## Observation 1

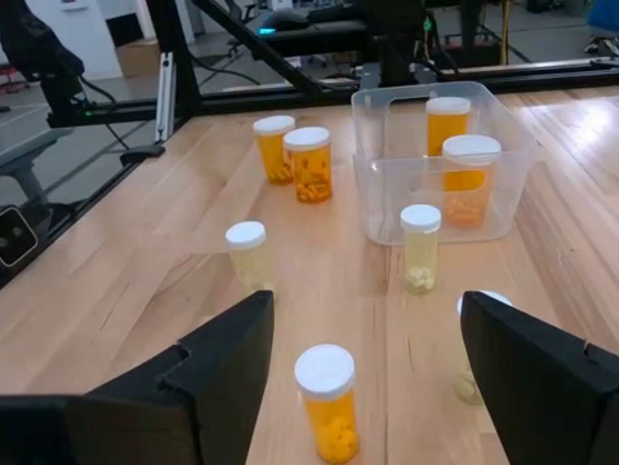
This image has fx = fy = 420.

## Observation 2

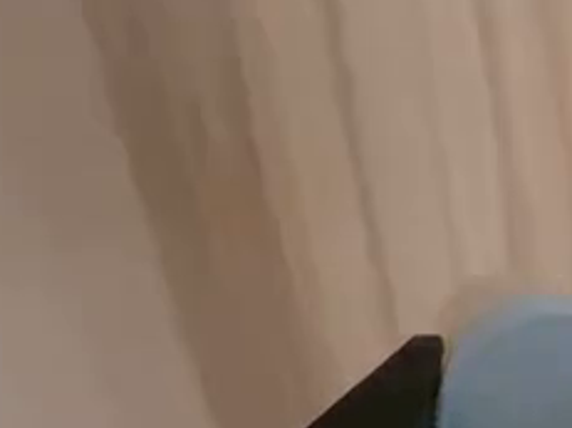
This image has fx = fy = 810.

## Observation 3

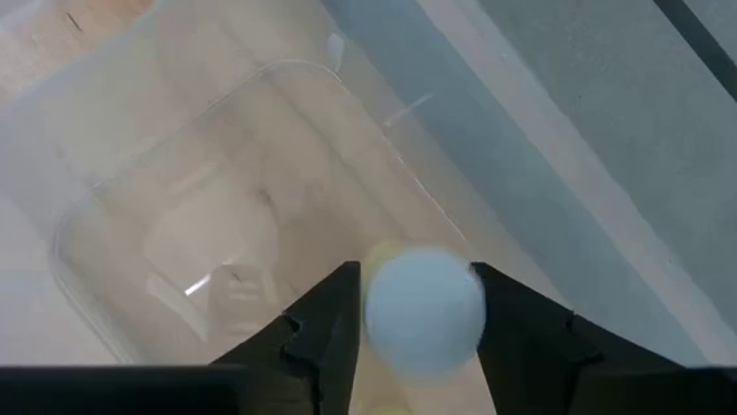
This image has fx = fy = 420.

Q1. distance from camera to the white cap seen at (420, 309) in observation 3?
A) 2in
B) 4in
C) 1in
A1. B

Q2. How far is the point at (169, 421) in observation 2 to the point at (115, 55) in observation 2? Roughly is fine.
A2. 3in.

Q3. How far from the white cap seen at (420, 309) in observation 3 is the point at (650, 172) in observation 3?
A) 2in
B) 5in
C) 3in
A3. B

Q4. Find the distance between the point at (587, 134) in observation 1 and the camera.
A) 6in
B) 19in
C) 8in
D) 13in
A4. B

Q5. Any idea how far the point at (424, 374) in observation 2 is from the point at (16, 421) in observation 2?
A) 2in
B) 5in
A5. B

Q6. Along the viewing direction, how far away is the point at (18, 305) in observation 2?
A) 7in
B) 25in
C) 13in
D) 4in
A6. A

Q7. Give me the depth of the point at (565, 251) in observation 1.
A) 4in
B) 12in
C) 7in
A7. B

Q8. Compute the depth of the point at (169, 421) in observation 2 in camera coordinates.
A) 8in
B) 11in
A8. A

